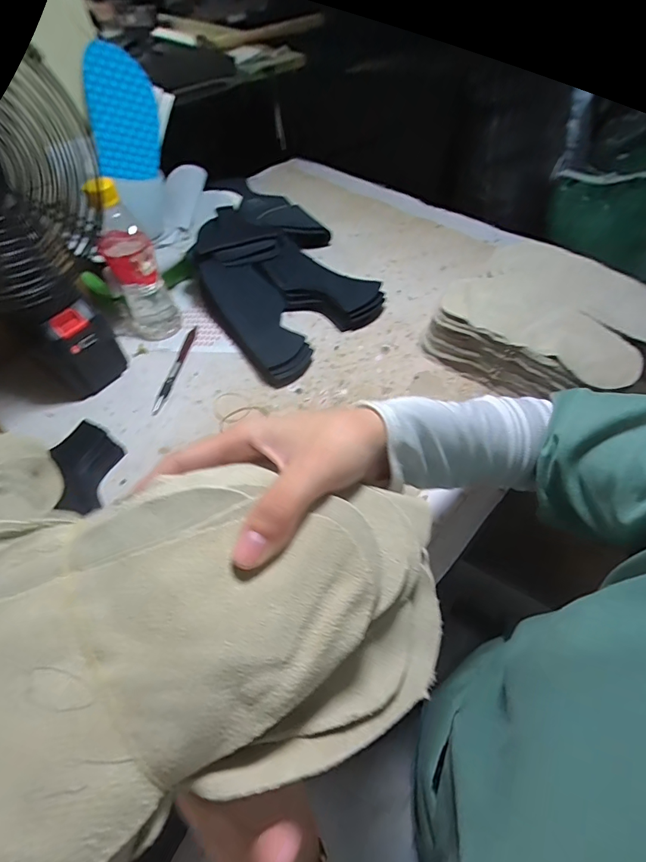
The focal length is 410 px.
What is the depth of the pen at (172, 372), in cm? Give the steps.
Edges: (196, 327), (153, 416)
Real span parallel to the image plane ≈ 12.5 cm
Span in pixels = √((196 − 153)² + (416 − 327)²) = 99 px
Depth = focal length × real span ÷ span in pixels = 410 × 12.5 ÷ 99 = 51.8 cm
